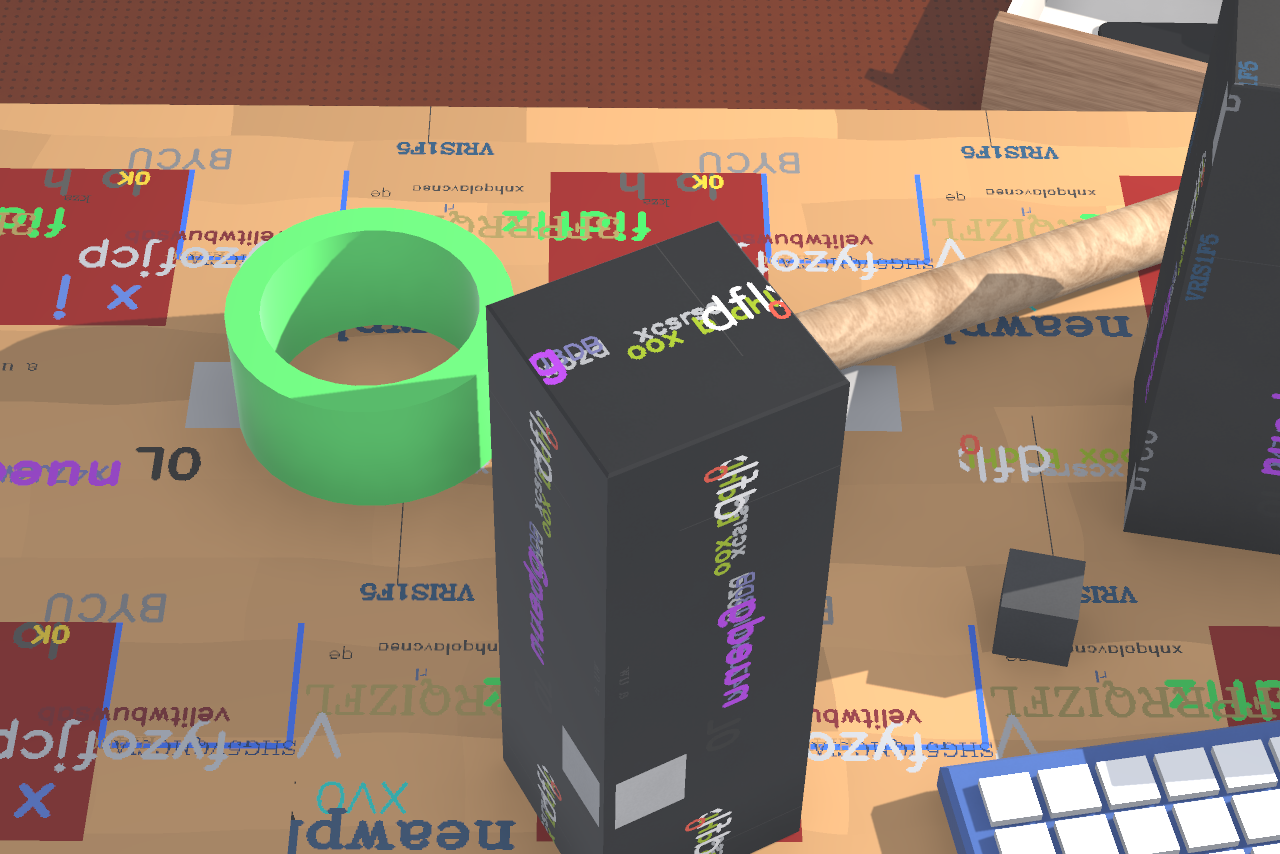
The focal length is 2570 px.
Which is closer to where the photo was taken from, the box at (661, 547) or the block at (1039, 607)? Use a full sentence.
The nearer to the camera, of the box at (661, 547) and the block at (1039, 607), is the box.
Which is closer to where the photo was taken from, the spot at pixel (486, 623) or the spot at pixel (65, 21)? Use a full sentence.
The nearer to the camera, of the spot at pixel (486, 623) and the spot at pixel (65, 21), is the spot at pixel (486, 623).
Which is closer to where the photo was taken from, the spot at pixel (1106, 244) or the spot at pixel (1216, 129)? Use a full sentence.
The nearer to the camera, of the spot at pixel (1106, 244) and the spot at pixel (1216, 129), is the spot at pixel (1216, 129).
